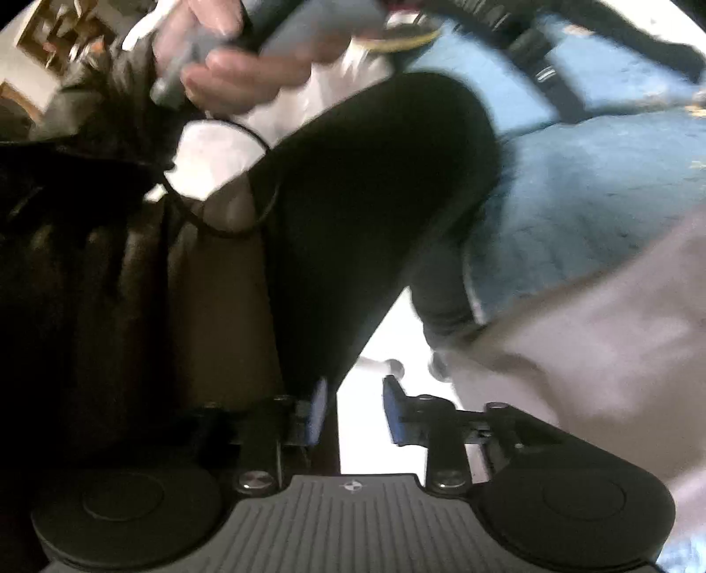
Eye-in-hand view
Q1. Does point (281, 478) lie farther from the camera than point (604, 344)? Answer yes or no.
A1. No

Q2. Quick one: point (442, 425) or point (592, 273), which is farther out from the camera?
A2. Point (592, 273)

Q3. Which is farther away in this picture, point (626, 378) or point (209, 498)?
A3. Point (626, 378)

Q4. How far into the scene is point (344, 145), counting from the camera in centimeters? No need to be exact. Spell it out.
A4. Seventeen centimetres

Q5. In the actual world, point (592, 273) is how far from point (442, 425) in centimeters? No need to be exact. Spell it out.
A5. Seventeen centimetres

